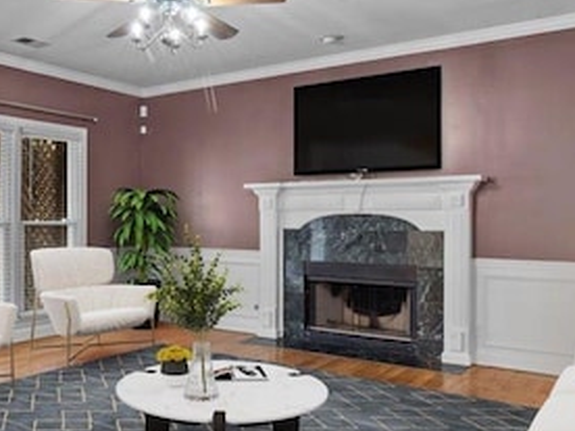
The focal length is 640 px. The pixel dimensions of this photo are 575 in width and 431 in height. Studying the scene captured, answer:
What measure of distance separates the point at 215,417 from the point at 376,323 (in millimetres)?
3433

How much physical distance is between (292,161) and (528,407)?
121 inches

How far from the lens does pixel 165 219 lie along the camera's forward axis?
22.2 ft

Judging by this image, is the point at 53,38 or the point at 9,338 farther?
the point at 53,38

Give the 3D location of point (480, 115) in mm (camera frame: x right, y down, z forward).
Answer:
(1534, -825, 5605)

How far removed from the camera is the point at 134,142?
23.6 feet

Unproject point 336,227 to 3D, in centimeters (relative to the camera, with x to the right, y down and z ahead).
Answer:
(41, 11, 606)

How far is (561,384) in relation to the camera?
333 cm

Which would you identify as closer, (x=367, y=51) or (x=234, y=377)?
(x=234, y=377)

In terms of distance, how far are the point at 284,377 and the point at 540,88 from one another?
3.28 meters

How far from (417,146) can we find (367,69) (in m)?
0.87

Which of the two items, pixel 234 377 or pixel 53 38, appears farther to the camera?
pixel 53 38

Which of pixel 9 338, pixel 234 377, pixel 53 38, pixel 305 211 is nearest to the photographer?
pixel 234 377

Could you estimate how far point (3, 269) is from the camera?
5620 mm

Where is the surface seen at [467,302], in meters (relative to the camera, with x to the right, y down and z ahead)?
(1.41, 0.71, 5.52)

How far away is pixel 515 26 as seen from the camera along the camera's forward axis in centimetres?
538

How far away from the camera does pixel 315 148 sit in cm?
622

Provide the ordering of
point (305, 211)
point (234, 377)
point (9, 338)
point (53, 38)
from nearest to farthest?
point (234, 377)
point (9, 338)
point (53, 38)
point (305, 211)

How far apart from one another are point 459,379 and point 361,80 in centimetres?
273

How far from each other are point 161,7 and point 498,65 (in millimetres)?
3053

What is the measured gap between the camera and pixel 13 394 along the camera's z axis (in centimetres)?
397

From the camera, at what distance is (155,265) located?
21.9 feet

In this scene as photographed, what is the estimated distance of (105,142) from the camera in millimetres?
6753
